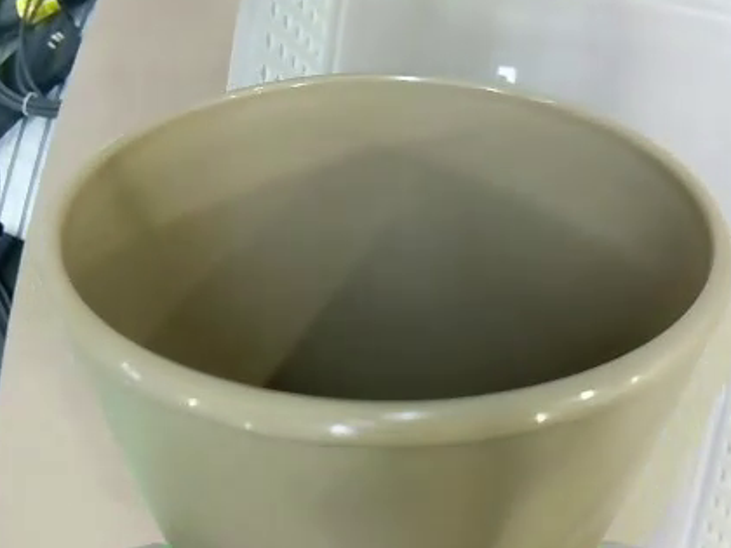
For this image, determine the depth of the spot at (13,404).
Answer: It's 0.297m away.
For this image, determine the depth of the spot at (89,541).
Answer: It's 0.280m away.
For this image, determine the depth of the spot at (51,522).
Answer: It's 0.285m away.
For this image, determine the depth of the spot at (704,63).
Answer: It's 0.262m away.
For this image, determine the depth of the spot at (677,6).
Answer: It's 0.250m away.
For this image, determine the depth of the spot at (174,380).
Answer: It's 0.056m away.
